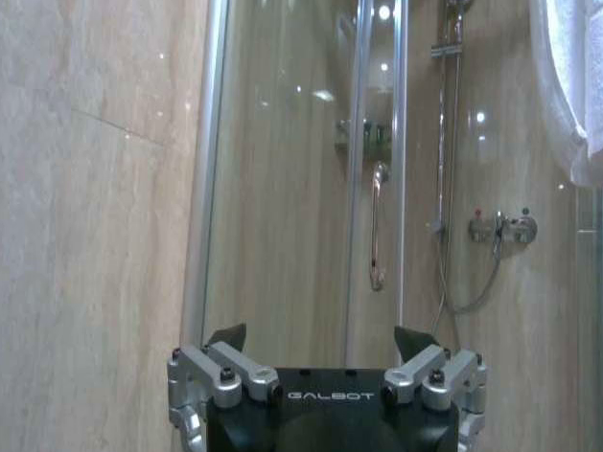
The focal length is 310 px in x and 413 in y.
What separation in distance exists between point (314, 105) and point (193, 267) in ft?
1.21

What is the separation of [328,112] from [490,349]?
35.95 inches

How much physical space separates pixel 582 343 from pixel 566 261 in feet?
0.61

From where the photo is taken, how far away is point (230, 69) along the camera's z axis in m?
0.74

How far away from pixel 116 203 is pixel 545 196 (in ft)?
4.04

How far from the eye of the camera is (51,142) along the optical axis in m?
0.50

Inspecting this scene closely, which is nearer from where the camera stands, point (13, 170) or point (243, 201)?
point (13, 170)

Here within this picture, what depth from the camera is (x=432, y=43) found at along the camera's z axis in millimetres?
1287

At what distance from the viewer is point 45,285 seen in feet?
1.62

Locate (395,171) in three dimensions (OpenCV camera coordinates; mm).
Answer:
(159, -68, 519)

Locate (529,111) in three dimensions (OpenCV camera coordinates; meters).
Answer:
(0.795, -0.299, 1.064)

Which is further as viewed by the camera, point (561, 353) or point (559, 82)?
point (561, 353)

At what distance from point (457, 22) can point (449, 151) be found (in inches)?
15.05

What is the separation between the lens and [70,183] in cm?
52.2

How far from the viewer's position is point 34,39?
0.49 metres

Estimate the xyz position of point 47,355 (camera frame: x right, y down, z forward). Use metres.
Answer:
(-0.402, 0.155, 0.496)

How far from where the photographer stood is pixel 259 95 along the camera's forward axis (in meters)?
0.69

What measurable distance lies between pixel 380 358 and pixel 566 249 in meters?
0.86

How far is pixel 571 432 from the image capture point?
922mm

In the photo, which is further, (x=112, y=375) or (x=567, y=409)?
(x=567, y=409)

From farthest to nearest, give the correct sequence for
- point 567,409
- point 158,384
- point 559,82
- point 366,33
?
point 567,409 > point 158,384 > point 366,33 > point 559,82

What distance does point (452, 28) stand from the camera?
1.22 metres

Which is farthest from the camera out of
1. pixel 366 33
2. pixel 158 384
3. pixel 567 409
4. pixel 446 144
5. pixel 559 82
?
pixel 446 144
